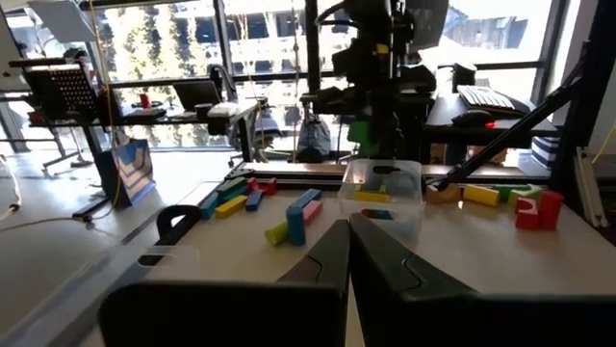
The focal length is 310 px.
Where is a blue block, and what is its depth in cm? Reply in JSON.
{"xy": [208, 206], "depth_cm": 63.4}
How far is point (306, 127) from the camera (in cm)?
307.4
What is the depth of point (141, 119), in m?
2.071
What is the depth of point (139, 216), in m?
2.442
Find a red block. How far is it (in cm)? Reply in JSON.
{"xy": [552, 199], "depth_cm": 51.2}
